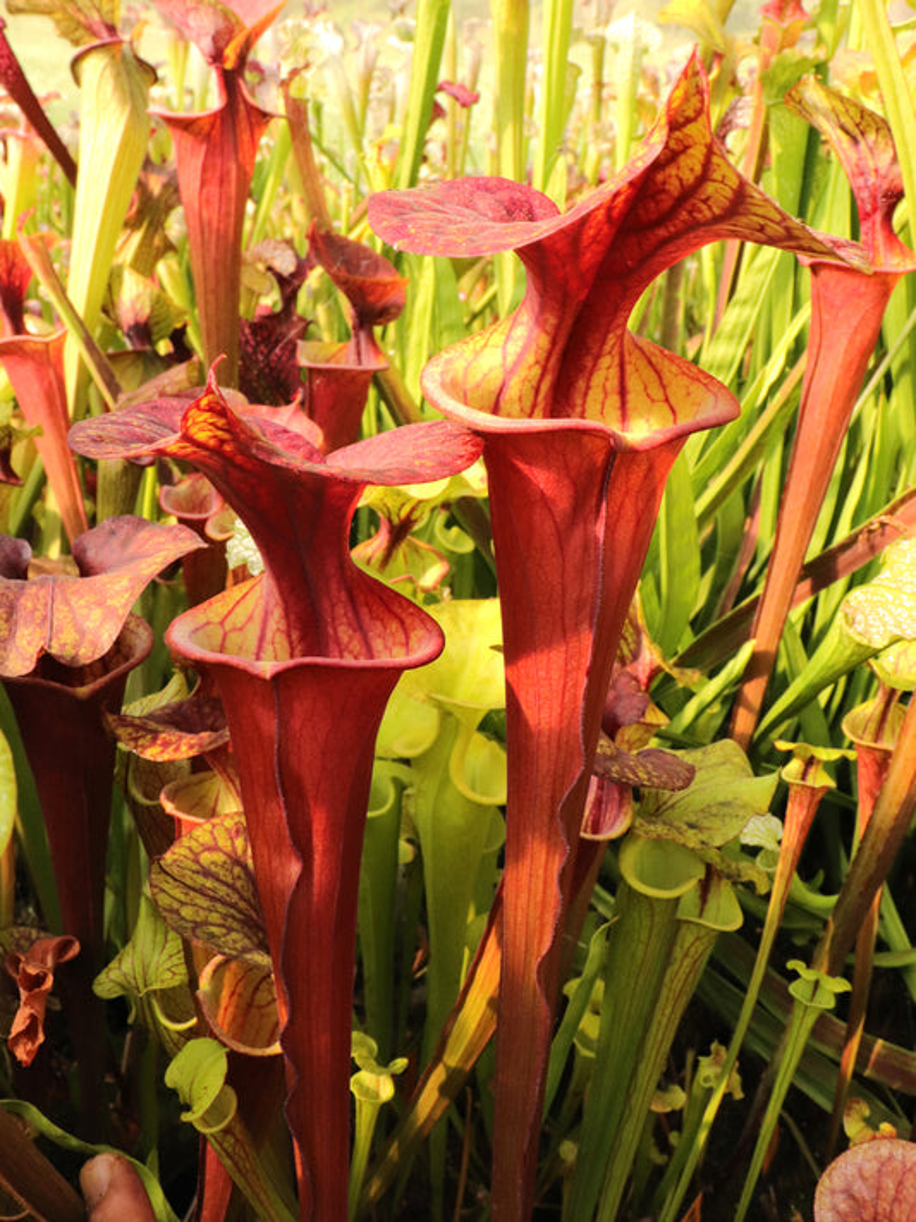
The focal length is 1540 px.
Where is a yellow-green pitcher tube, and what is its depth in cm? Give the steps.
Location: (102, 179)
Edge pixels: (74, 416), (119, 38)
Span in pixels = √((119 - 74)² + (416 - 38)²) = 381 px
Actual span ≈ 27.7 cm
Depth = focal length · actual span / span in pixels = 1540 · 27.7 / 381 = 112.0 cm
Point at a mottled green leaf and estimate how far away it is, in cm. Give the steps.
Location: (212, 889)
Edge pixels: (193, 830), (236, 958)
Span in pixels = √((236 - 193)² + (958 - 830)²) = 135 px
Actual span ≈ 7.0 cm
Depth = focal length · actual span / span in pixels = 1540 · 7.0 / 135 = 79.9 cm
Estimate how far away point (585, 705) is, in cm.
73.5
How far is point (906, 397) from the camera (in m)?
1.210
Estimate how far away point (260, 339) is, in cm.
131.3
